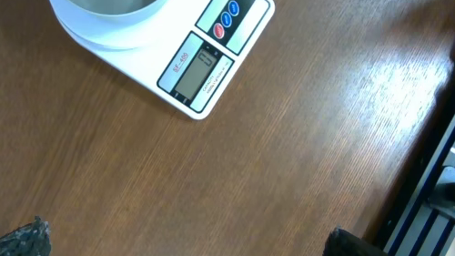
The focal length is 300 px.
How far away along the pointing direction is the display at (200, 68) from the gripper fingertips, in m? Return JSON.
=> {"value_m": 0.237}
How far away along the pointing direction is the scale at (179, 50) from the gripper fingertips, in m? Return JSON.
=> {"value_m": 0.241}
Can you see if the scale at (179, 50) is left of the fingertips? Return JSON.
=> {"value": true}
